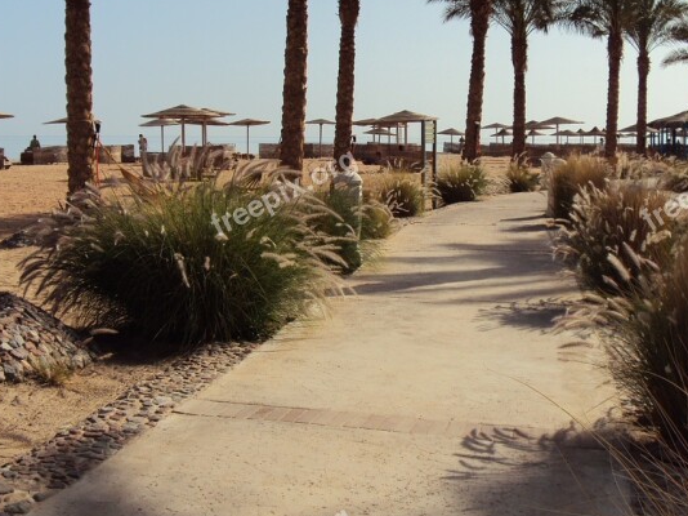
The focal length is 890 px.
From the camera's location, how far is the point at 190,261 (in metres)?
6.36

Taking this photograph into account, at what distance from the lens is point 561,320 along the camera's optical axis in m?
5.64

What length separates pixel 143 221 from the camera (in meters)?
6.48

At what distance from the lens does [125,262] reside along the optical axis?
21.2 ft

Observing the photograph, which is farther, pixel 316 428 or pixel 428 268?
pixel 428 268

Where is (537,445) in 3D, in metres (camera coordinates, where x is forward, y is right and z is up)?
(4.27, 0.92, -0.89)

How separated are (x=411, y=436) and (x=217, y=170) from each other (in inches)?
139

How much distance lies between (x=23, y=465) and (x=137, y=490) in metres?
0.65

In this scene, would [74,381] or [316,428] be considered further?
[74,381]

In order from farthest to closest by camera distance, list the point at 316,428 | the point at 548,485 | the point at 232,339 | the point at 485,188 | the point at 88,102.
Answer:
the point at 485,188
the point at 88,102
the point at 232,339
the point at 316,428
the point at 548,485

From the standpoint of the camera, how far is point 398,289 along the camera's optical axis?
28.2ft

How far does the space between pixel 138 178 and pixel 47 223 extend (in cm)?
79

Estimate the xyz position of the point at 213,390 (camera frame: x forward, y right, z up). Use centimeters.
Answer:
(520, -77, -77)

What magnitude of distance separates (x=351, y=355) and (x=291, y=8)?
12.9 meters

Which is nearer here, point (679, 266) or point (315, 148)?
point (679, 266)

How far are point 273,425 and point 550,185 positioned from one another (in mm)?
10749

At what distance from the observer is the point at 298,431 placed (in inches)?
176

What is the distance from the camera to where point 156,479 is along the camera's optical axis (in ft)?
12.6

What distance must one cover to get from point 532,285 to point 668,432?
183 inches

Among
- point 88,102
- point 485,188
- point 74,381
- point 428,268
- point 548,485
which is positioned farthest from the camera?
point 485,188

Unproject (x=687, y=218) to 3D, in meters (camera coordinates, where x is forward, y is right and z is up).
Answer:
(7.35, 2.80, 0.32)

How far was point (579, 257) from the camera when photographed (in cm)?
817

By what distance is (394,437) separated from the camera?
4.38 meters
